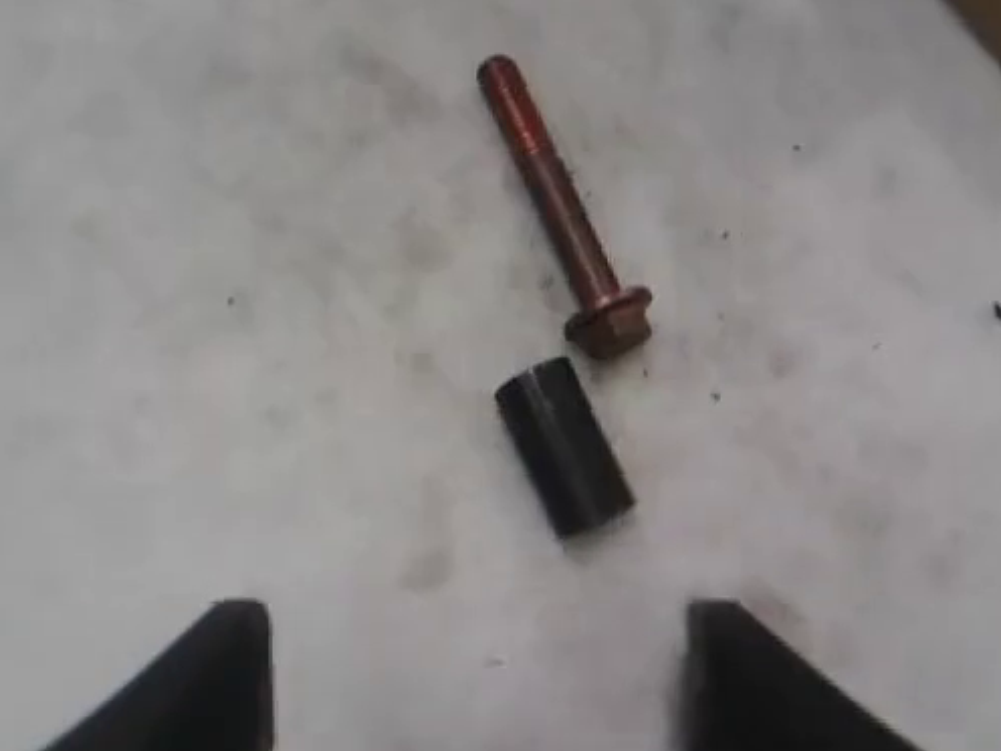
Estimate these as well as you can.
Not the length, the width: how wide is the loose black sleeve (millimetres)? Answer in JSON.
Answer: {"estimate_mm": 19}
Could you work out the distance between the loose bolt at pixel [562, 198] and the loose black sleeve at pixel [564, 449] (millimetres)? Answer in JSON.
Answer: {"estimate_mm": 60}
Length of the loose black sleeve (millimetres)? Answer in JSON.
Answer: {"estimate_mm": 38}
